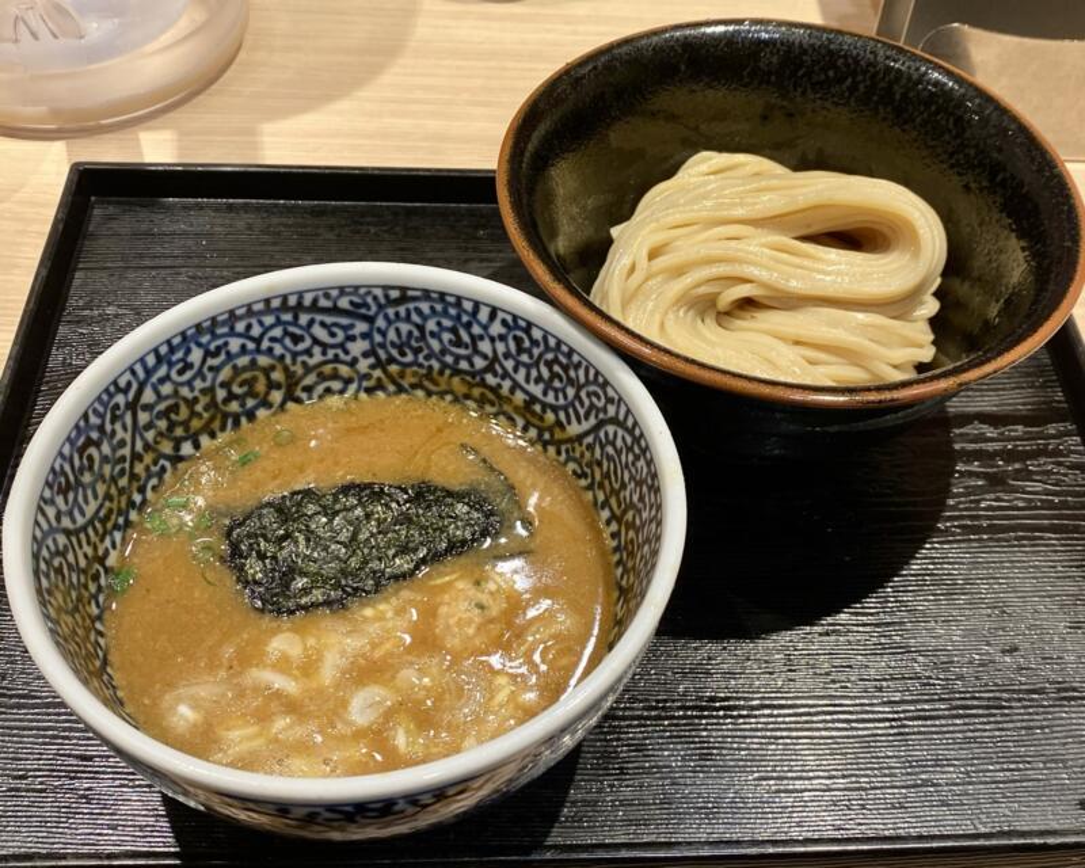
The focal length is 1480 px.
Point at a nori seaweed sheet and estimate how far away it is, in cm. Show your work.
Position in the image: (350, 540)
Endpoints: (228, 564), (497, 510)
Size in the image = √((497 − 228)² + (564 − 510)²) = 274 px
Actual size ≈ 6.1 cm
Distance from the camera = focal length × actual size / size in the image = 1480 × 6.1 / 274 = 32.9 cm
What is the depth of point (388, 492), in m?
0.337
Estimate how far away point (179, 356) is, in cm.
32.9
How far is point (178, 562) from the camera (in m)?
0.324
